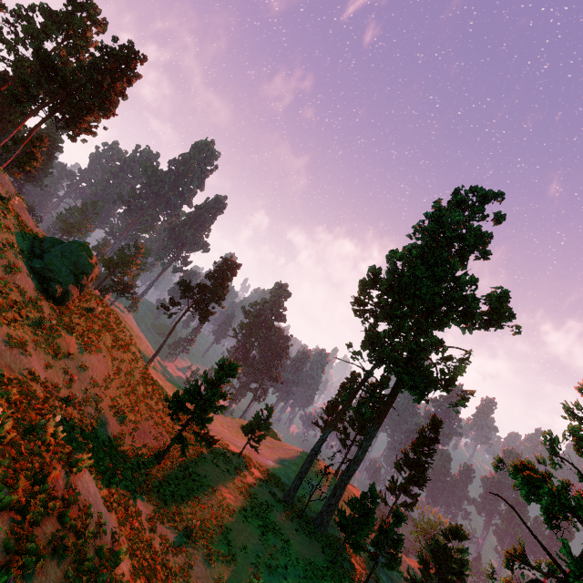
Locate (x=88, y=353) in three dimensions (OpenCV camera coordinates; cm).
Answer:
(-1293, 398, 1859)

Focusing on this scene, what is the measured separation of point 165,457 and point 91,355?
9557 mm

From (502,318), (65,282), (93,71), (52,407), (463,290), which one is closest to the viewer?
(52,407)

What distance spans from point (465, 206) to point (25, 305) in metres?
44.7

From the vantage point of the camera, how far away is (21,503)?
6.53 m

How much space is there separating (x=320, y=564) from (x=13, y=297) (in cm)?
2550

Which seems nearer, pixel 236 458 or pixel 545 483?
pixel 545 483

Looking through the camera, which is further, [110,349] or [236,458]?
[236,458]

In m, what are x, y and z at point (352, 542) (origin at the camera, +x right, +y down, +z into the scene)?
(4.69, 19.42, 22.56)

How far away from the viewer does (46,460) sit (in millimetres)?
8125

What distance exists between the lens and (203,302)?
2157 inches

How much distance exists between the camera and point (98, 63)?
33844 millimetres

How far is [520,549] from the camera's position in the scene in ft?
44.6

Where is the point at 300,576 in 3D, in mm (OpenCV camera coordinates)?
(550, 18097, 18531)

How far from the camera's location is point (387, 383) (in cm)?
4534

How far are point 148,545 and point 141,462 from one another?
6587 millimetres

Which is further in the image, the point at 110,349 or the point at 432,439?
the point at 432,439

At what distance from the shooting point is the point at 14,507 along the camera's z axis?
20.5ft

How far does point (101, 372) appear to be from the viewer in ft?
64.2

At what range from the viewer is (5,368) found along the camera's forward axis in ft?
38.2

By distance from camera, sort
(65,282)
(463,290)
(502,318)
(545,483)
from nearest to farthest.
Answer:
(545,483)
(65,282)
(502,318)
(463,290)

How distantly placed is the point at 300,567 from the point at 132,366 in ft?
61.8

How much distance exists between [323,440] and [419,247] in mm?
22032
